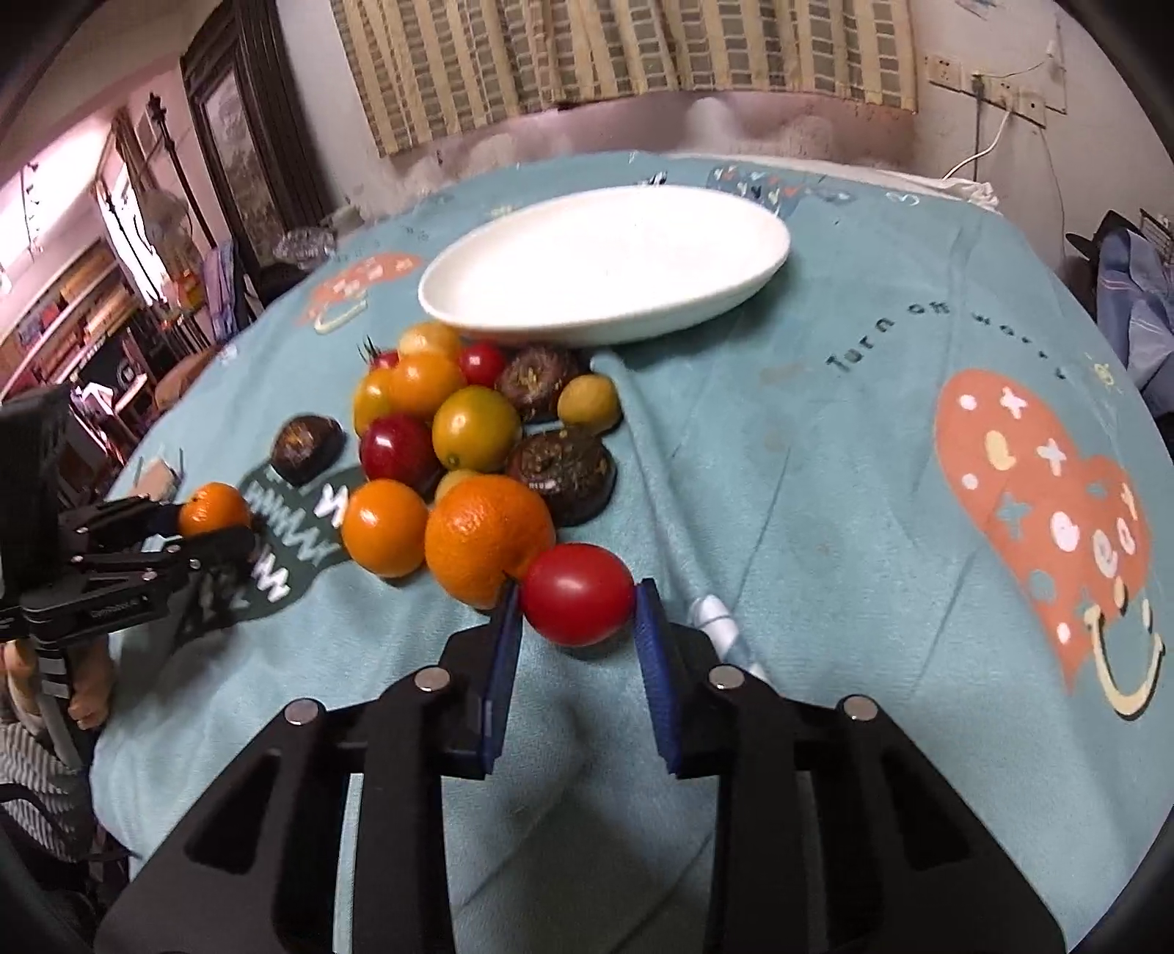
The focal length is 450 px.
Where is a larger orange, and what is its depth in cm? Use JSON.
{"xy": [487, 539], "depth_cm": 13.2}
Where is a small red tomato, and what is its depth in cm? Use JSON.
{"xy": [577, 593], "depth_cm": 11.4}
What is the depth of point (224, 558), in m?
0.168
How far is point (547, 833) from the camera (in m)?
0.097
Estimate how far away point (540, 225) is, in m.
0.358
